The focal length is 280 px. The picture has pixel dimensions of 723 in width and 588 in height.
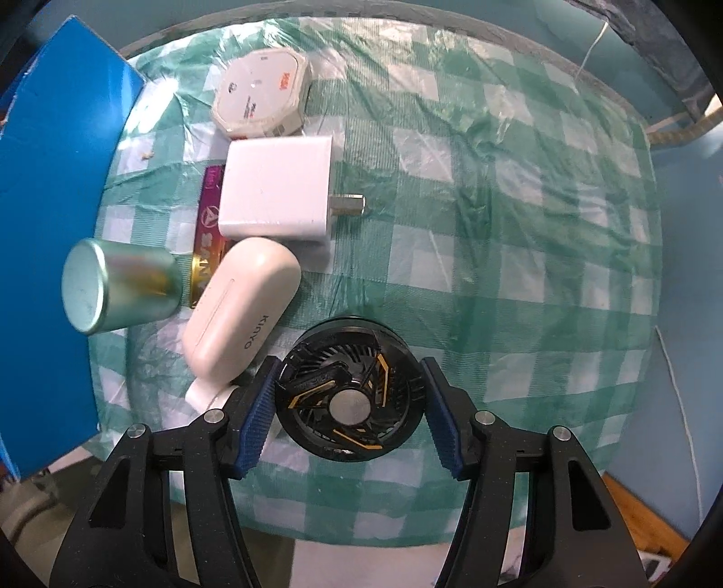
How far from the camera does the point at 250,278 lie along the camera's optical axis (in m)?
0.106

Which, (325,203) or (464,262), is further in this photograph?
(464,262)

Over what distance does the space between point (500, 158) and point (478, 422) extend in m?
0.143

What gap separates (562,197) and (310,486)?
245mm

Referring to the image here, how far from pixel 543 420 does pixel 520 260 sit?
10.9 cm

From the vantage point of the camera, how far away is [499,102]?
132mm

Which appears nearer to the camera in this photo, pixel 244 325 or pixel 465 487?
pixel 244 325

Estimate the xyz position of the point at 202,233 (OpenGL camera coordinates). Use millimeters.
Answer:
(-77, 31, -130)

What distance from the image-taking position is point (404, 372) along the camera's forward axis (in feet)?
0.334

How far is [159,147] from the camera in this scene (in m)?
0.138

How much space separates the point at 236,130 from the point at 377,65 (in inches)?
3.88

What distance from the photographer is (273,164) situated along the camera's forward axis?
11.2 centimetres

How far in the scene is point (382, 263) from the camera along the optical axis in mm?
139

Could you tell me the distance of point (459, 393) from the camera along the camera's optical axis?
88 millimetres

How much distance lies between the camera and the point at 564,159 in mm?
132

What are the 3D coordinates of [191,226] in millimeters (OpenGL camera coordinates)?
(-91, 38, -140)
